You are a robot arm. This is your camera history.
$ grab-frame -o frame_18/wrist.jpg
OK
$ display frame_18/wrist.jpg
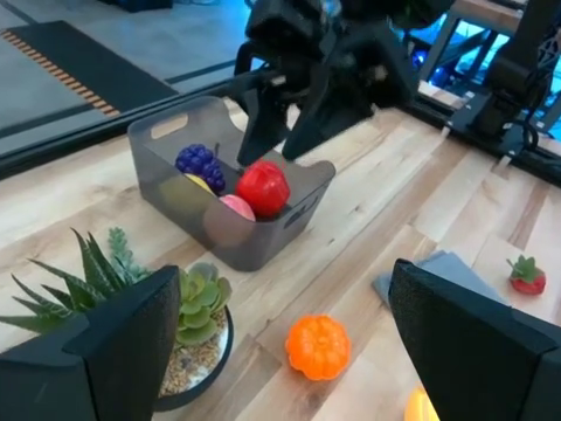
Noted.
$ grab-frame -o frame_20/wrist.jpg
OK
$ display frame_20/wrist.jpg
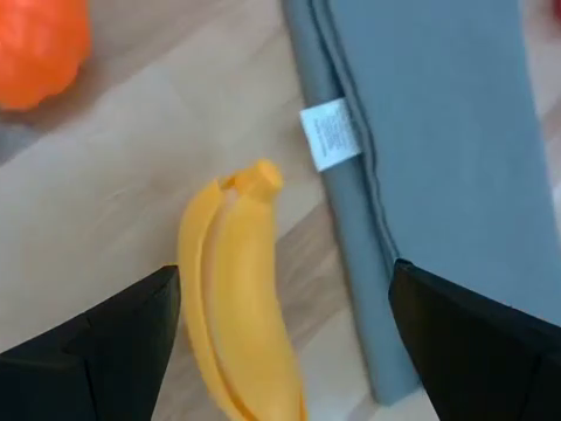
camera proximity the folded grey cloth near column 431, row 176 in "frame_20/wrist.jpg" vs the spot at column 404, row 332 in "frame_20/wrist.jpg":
The spot at column 404, row 332 in "frame_20/wrist.jpg".
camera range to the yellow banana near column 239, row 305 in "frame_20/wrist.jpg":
5 inches.
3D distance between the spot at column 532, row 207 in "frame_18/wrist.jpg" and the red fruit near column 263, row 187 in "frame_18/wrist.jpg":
17 inches.
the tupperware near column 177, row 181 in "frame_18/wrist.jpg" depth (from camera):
14 inches.
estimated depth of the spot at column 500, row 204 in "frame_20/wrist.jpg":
8 inches.
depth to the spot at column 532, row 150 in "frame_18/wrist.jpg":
27 inches.
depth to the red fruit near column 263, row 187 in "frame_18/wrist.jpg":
16 inches.
